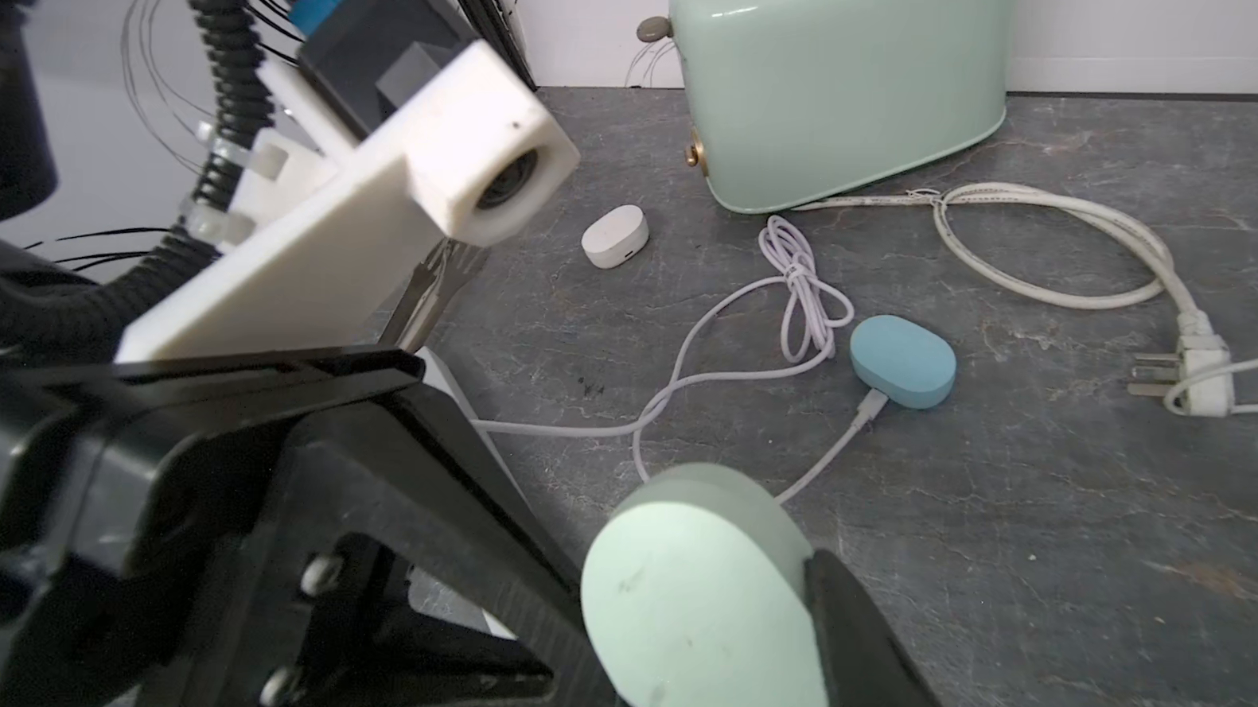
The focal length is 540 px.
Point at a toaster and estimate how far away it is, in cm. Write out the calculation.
Position in the image: (843, 54)
Opposite edges: (686, 91), (1015, 0)
Span in pixels = sqrt((1015 - 686)**2 + (91 - 0)**2) = 341 px
True span ~ 22.0 cm
Depth = focal length * true span / span in pixels = 540 * 22.0 / 341 = 34.8 cm
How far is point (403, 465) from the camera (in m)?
0.094
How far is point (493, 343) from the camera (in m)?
0.371
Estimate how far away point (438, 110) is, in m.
0.095
